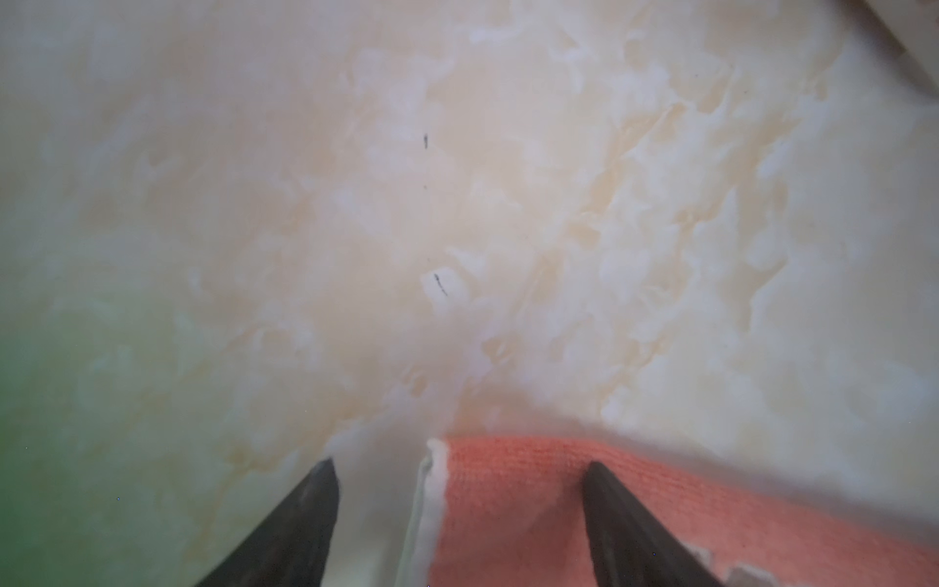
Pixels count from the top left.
To grasp the towel near x=497, y=530, the jaws have to slide right.
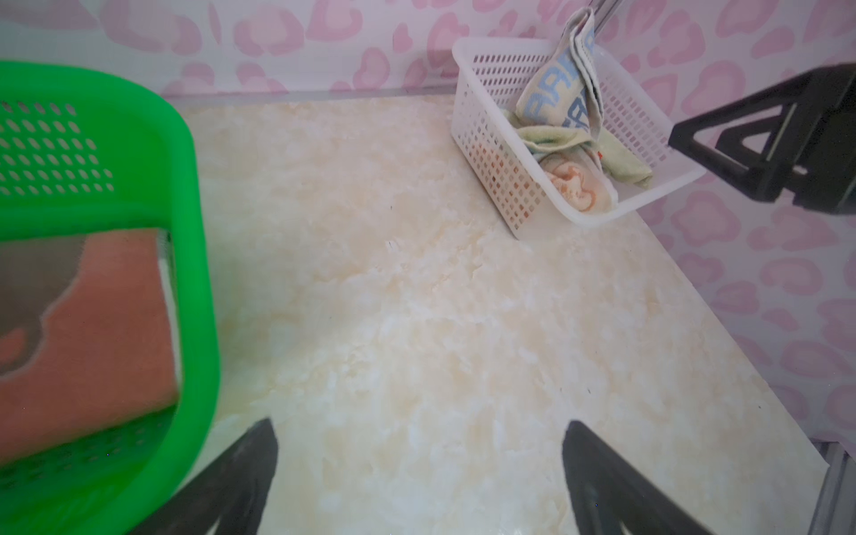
To grasp the towel near x=90, y=370, the jaws have to slide left.
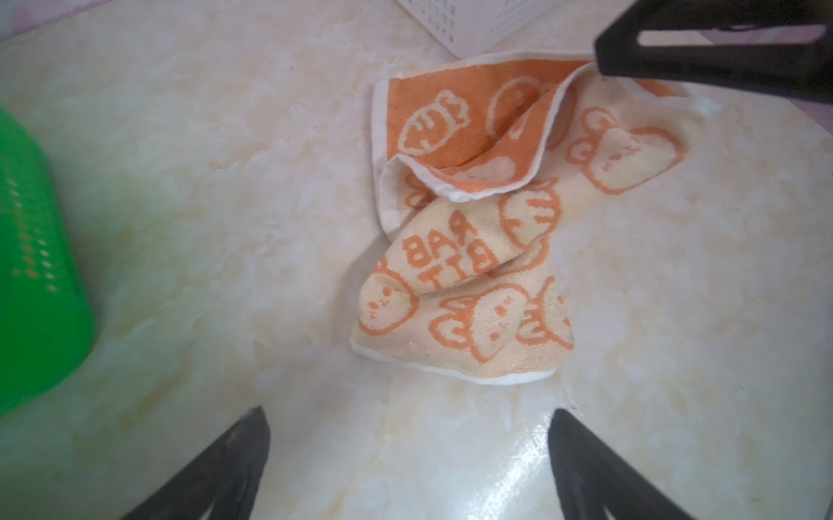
To grasp the towel near x=510, y=139, the jaws have to slide right.
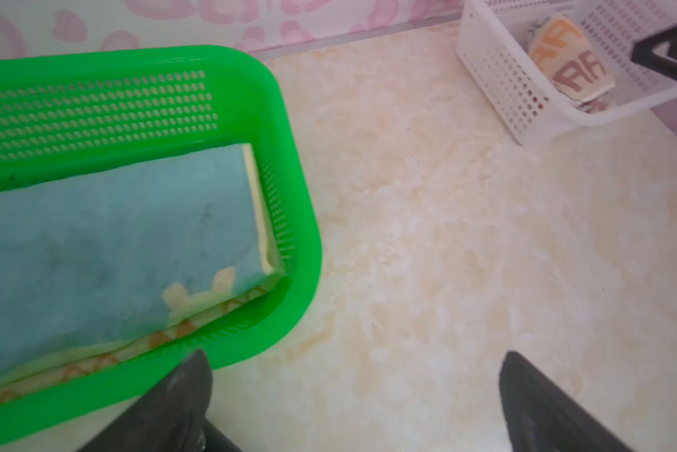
To grasp the light blue towel near x=72, y=262, the jaws have to slide left.
